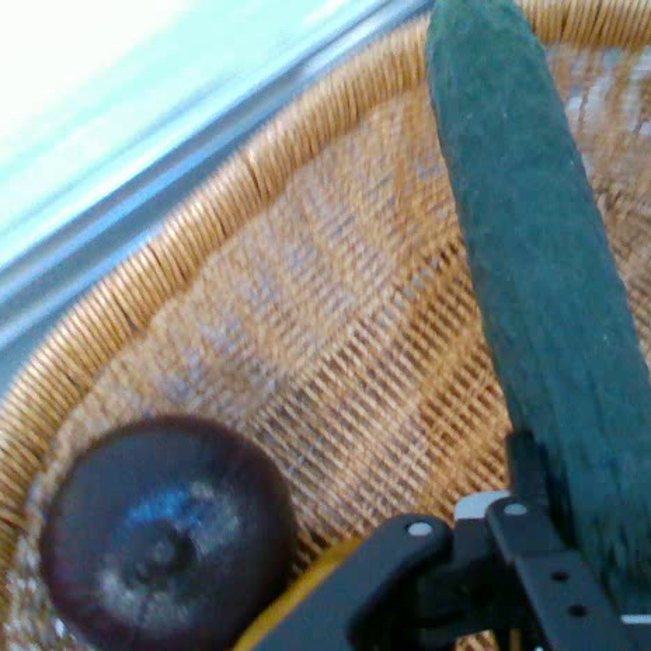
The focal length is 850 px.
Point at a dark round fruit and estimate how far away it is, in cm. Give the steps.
Location: (163, 535)
Edge pixels: (78, 458), (252, 619)
Apparent size = √((252 - 78)² + (619 - 458)²) = 237 px
Real size ≈ 7.6 cm
Distance = focal length × real size / apparent size = 850 × 7.6 / 237 = 27.3 cm
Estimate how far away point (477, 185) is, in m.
0.192
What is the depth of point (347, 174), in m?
0.346
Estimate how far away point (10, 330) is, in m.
0.399
